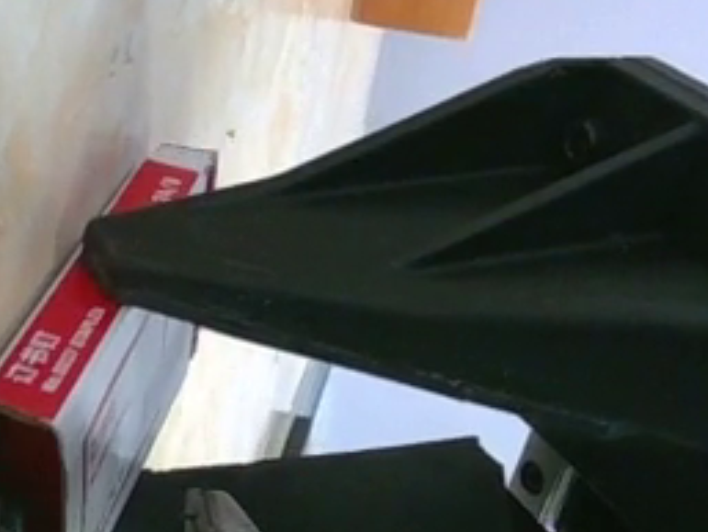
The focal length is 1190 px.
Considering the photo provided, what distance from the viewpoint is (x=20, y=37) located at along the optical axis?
12.2cm

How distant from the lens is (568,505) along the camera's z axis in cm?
20.8

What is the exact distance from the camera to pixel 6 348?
0.137 m

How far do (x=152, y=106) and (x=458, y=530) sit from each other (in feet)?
0.269

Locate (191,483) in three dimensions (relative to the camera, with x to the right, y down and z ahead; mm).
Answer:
(-25, 34, 182)

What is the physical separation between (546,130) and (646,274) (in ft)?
0.096

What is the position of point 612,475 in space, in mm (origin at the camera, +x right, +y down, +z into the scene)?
(38, 32, 190)

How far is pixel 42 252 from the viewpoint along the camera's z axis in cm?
14.5

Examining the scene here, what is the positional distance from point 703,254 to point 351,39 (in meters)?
0.386

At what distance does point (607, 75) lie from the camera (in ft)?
0.579

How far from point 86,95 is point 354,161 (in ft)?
0.125

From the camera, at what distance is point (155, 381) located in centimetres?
17.5

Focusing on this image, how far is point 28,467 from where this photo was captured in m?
0.133

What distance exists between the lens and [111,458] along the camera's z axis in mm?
156

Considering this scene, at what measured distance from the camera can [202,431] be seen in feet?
1.024

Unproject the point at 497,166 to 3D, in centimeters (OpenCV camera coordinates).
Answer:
(1.9, -1.4, 17.8)
